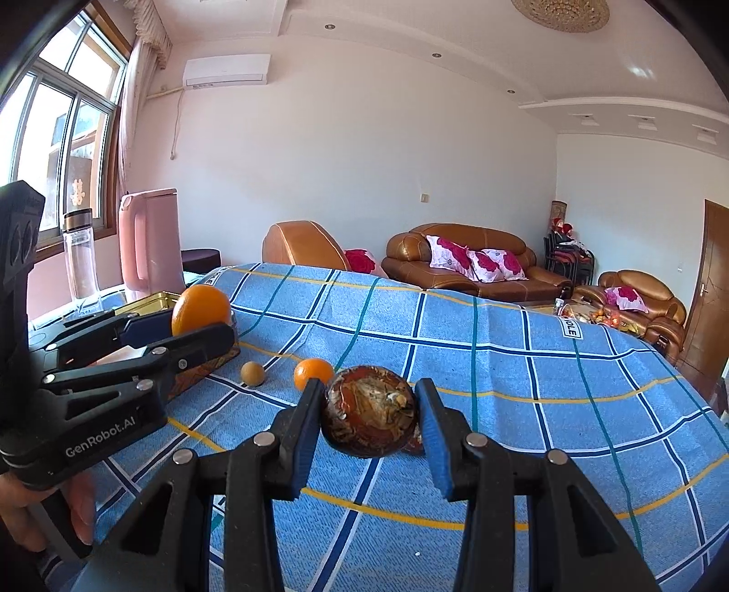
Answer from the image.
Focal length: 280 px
Cropping away the lower part of the picture bit by bit, which of the dark brown-red fruit at x=368, y=408 or the partly hidden orange fruit at x=201, y=307 is the last to remain?
the partly hidden orange fruit
Compared with the partly hidden orange fruit at x=201, y=307, does the dark brown-red fruit at x=368, y=408 have more room between it and the photo's top edge?
yes
Sweeping your eyes across the image from right to left, which do you reach first, the partly hidden orange fruit at x=201, y=307 or the dark brown-red fruit at x=368, y=408?
the dark brown-red fruit
If we keep only the pixel columns to the right of the dark brown-red fruit at x=368, y=408's center, is the partly hidden orange fruit at x=201, y=307's center kept?
no
